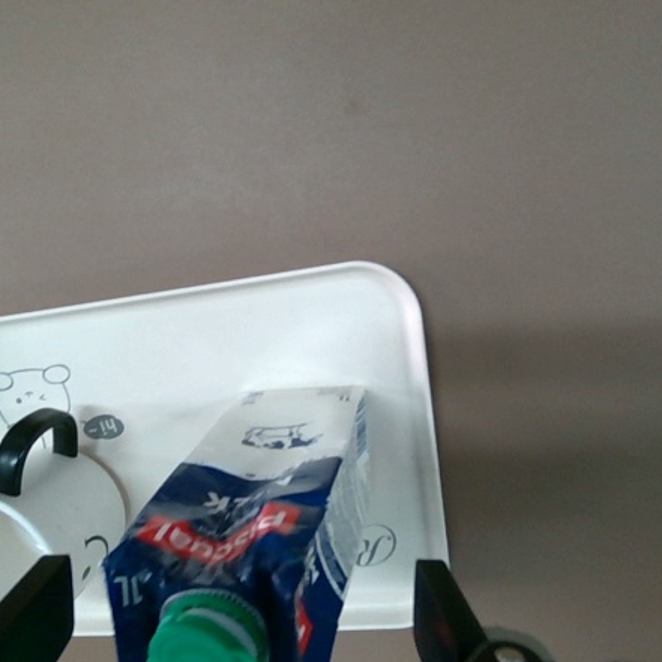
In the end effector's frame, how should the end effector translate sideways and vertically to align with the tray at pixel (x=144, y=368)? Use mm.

left by 74, up by 34

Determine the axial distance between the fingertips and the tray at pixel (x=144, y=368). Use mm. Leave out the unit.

197

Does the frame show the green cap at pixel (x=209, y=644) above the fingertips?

no

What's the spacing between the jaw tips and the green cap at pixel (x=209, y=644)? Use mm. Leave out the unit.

22

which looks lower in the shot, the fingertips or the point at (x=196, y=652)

the point at (x=196, y=652)

